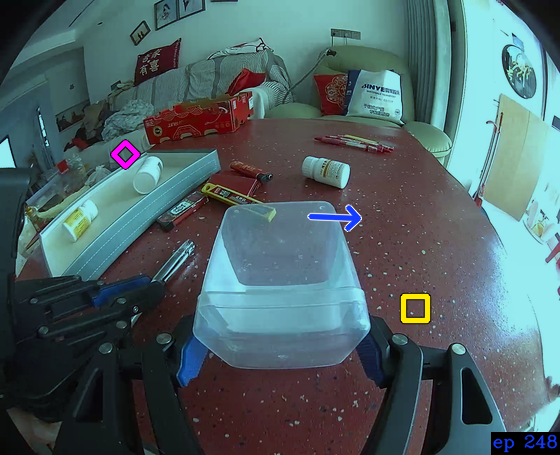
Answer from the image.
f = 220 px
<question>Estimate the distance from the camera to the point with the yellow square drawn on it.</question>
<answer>138 mm.</answer>
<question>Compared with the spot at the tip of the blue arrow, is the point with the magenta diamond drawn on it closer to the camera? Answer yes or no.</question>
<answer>no</answer>
